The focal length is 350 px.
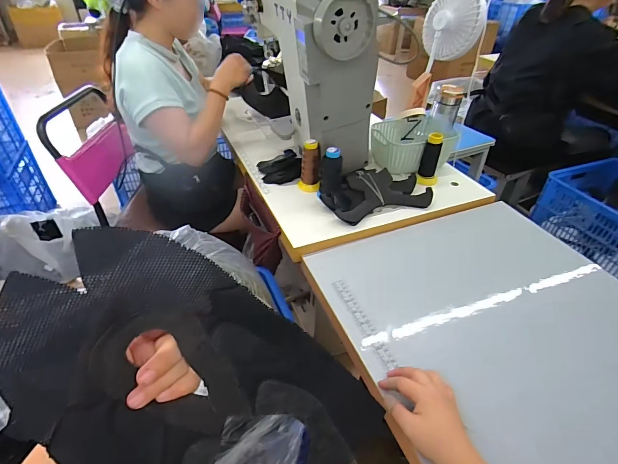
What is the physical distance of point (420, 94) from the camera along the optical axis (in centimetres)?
97.5

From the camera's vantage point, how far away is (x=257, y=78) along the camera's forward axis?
3.866ft

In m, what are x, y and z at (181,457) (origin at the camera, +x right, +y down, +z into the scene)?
(-0.107, 0.189, 0.293)

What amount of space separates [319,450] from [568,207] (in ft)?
4.502

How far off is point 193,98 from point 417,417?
0.924m

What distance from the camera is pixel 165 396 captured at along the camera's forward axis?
0.909 feet

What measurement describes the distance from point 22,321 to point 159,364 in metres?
0.095

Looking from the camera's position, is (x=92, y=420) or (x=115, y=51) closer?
(x=92, y=420)

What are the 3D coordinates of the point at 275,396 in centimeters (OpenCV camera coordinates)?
(-3.0, 14.5, 31.1)

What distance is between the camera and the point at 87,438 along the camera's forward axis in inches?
9.81

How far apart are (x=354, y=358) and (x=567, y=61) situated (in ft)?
4.815

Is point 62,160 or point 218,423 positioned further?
point 62,160

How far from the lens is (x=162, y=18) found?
0.878m

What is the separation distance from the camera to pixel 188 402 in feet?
0.972

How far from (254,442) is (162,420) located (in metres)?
0.288

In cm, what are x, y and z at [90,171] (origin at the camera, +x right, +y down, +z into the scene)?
(-72.0, -19.9, 114.4)

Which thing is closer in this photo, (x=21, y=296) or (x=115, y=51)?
(x=21, y=296)

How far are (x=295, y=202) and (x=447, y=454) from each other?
22.45 inches

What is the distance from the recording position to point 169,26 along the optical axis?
922mm

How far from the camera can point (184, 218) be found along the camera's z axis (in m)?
1.031

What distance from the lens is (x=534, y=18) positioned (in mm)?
1397

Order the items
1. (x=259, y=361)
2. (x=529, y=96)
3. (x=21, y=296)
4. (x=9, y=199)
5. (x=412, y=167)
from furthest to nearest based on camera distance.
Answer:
(x=9, y=199) > (x=529, y=96) > (x=412, y=167) > (x=259, y=361) > (x=21, y=296)

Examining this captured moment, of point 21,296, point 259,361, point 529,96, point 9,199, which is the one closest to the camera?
point 21,296
